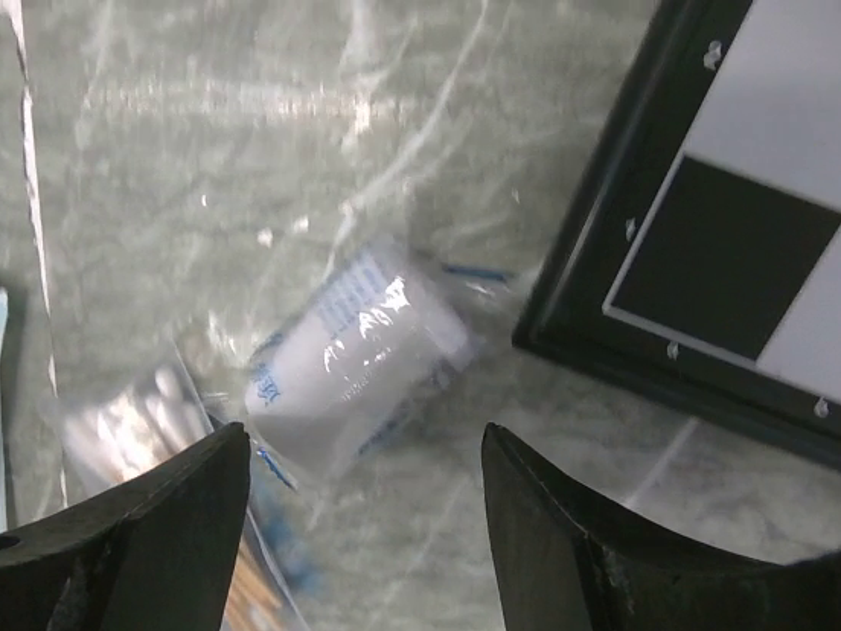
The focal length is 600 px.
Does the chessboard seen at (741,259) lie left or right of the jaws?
Right
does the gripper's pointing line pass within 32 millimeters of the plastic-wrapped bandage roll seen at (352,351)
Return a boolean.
True
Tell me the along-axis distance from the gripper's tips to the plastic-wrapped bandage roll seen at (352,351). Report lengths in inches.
~0.4 inches
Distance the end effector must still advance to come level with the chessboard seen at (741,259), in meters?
~0.016 meters
